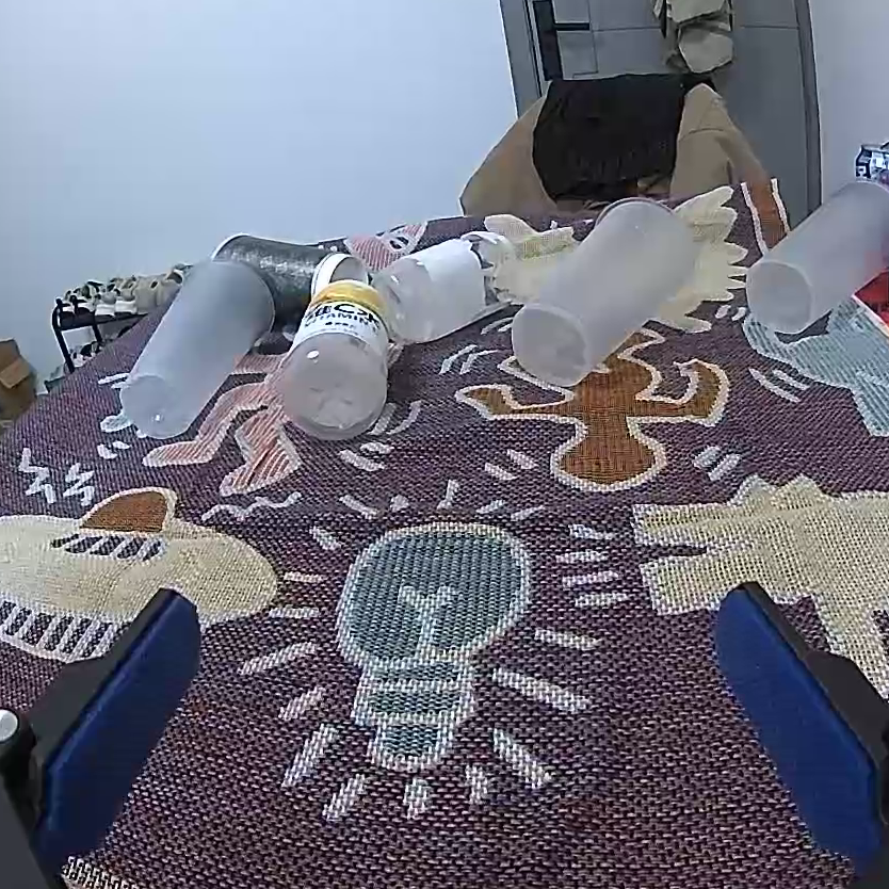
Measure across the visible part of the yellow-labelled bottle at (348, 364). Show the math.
True size ≈ 6.0 cm
Edges: (294, 338), (386, 382)
Size in pixels = √((386 − 294)² + (382 − 338)²) = 102 px
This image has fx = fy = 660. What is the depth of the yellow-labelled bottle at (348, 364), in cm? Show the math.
Distance from the camera = focal length × true size / size in pixels = 660 × 6.0 / 102 = 38.8 cm
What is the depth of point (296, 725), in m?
0.210
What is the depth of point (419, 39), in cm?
166.1
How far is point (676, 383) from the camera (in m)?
0.379
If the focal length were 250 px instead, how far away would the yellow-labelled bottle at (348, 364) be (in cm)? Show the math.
Distance from the camera = focal length × true size / size in pixels = 250 × 6.0 / 102 = 14.7 cm
